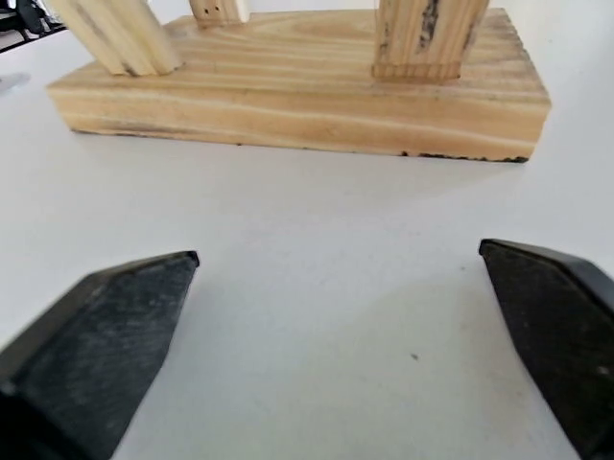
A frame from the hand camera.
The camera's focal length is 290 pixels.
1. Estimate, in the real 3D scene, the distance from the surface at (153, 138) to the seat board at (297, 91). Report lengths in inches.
3.8 in.
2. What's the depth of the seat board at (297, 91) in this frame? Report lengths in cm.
14.1 cm.
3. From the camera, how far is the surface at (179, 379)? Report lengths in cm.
8.7 cm.
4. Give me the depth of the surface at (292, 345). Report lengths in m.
0.092 m.
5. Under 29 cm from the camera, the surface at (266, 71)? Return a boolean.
True
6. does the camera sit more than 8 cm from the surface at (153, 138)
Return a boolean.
True
